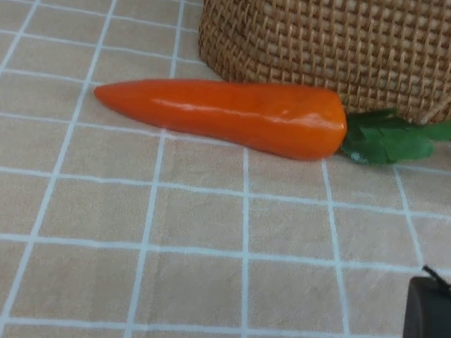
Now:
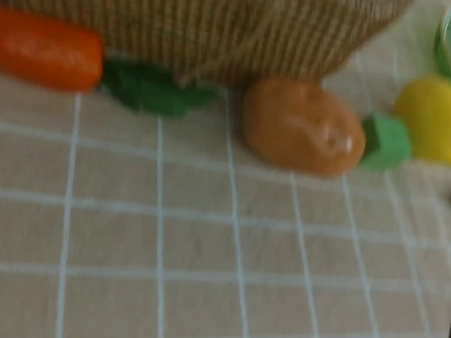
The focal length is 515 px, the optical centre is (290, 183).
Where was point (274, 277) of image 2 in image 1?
out of view
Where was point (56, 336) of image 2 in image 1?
out of view
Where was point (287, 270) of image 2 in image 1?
out of view
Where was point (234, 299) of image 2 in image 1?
out of view
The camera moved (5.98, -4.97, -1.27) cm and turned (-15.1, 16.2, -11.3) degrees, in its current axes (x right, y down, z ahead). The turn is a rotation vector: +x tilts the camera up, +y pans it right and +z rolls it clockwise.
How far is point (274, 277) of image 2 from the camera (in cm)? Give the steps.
Match in image 1: out of view, so can't triangulate
Estimated depth ≈ 34.1 cm
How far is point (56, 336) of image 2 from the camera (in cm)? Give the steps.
Match in image 1: out of view, so can't triangulate
Estimated depth ≈ 24.8 cm
